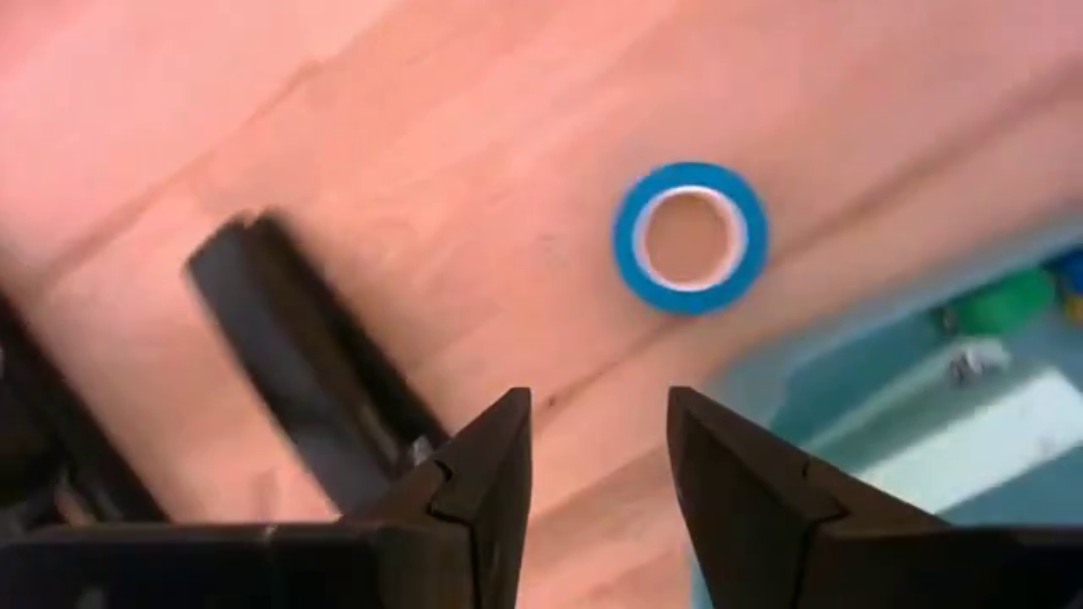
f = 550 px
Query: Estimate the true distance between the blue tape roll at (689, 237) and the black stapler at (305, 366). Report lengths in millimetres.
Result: About 170 millimetres.
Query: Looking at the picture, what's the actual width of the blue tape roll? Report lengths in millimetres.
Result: About 62 millimetres.
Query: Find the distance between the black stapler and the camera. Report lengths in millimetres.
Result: About 227 millimetres.
